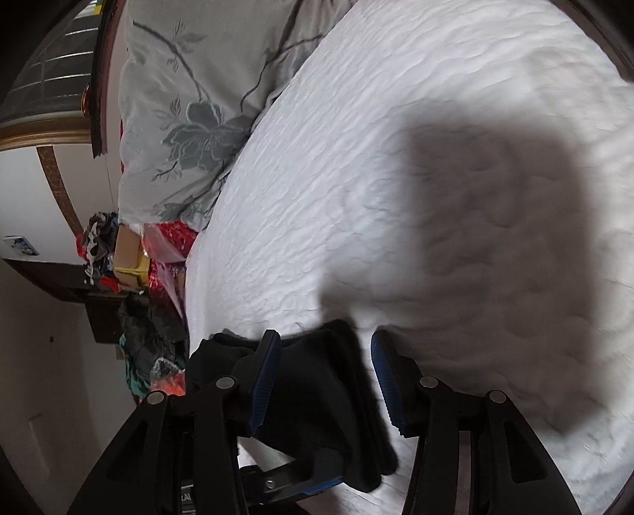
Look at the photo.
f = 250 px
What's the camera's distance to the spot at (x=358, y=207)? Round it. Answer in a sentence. The camera is separated from the spot at (x=358, y=207) by 13 centimeters.
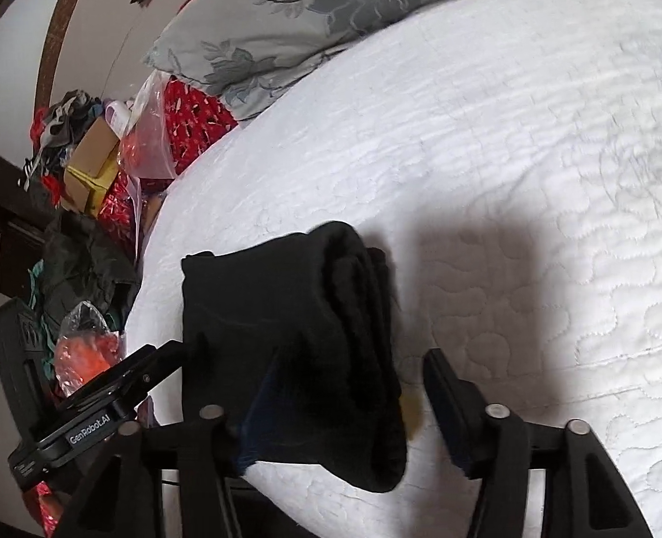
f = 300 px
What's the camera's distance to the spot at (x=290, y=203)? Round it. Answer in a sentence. The camera is separated from the spot at (x=290, y=203) by 28 centimeters.
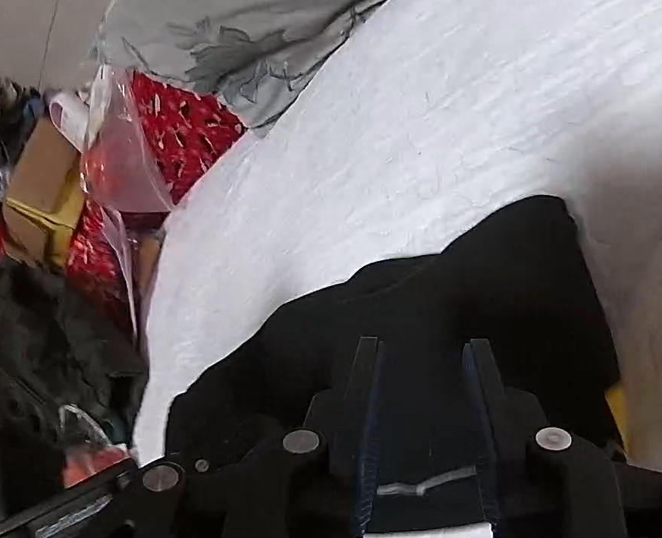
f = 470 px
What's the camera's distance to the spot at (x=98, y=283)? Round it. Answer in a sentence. The camera is separated from the spot at (x=98, y=283) by 109 centimeters.
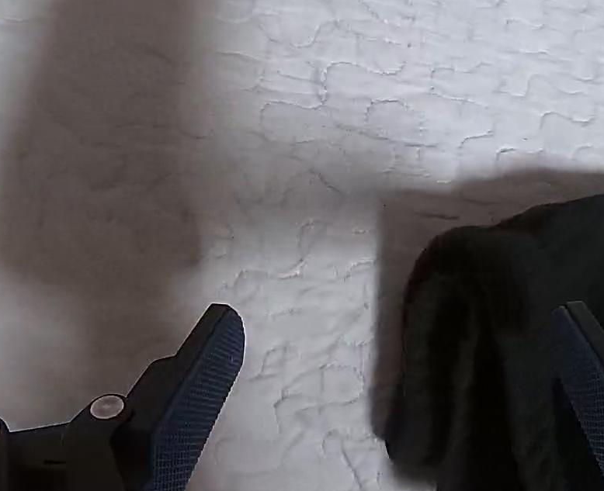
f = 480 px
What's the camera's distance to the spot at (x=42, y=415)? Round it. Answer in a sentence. The camera is separated from the spot at (x=42, y=415) by 18 centimeters.
